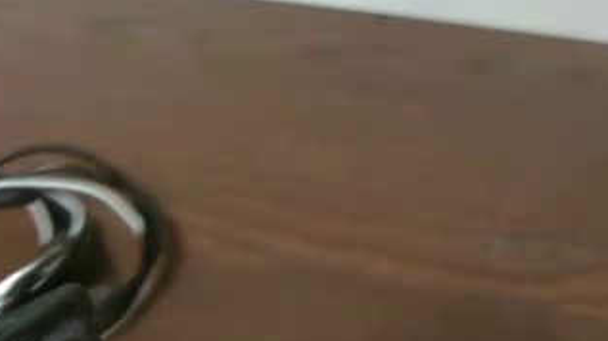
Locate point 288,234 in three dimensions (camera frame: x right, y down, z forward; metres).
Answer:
(-0.007, 0.036, 0.358)

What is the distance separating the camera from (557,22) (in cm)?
56.5

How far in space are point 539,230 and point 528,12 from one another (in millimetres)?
294

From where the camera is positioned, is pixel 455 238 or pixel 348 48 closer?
pixel 455 238

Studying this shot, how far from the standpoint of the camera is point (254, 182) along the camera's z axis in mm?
395

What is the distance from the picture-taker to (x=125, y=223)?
1.202 feet

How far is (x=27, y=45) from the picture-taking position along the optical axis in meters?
0.54

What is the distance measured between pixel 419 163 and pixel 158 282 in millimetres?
177

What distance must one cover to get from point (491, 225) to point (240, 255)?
0.14 meters

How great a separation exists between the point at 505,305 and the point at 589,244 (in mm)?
75

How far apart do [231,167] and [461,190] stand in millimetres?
146

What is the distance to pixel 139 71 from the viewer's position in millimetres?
507

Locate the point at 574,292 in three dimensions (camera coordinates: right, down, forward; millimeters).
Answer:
(143, 65, 317)

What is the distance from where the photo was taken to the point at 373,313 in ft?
1.02

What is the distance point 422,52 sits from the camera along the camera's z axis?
0.54 meters

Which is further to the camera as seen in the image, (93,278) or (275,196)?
(275,196)

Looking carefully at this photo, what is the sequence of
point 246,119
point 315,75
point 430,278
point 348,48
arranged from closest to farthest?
point 430,278, point 246,119, point 315,75, point 348,48

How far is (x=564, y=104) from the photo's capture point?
0.47 meters

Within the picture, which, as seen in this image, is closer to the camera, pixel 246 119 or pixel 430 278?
pixel 430 278

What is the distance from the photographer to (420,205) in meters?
0.37

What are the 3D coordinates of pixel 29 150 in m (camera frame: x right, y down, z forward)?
(-0.171, -0.014, 0.423)

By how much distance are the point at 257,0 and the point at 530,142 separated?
32.5 cm

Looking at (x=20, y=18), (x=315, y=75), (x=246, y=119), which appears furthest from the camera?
(x=20, y=18)
